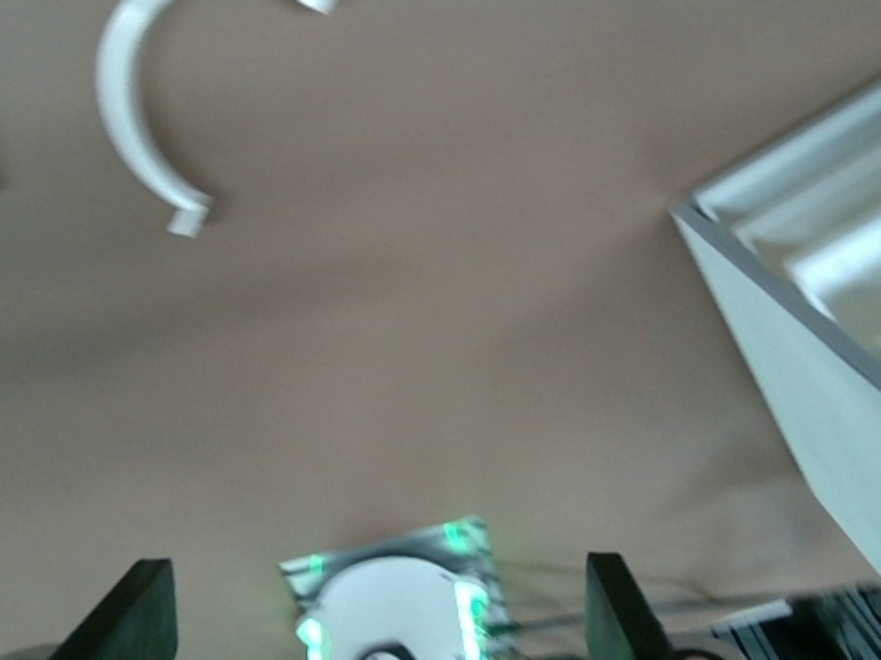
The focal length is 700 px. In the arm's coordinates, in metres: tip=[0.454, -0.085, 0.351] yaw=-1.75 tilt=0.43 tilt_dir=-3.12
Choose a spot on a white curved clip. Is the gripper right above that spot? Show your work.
White curved clip: at (117, 69)
Where the gripper would land: (362, 147)
Offset right in the picture: about -0.145 m
Offset up in the picture: about 0.059 m
Picture right, in the arm's axes = (cos(yaw), sin(yaw)) = (cos(-1.75), sin(-1.75)) = (-0.178, -0.984)
Picture up, in the arm's axes = (-sin(yaw), cos(yaw)) = (0.984, -0.178)
Move = offset right * picture right + offset up * picture up = -0.145 * (-0.178, -0.984) + 0.059 * (0.984, -0.178) = (0.084, 0.132) m
New position = tip + move = (0.454, -0.085) + (0.084, 0.132) = (0.538, 0.047) m
Length of the move = sqrt(0.084^2 + 0.132^2) = 0.156 m
Lined up (within 0.02 m)? 0.156 >= 0.02, so no
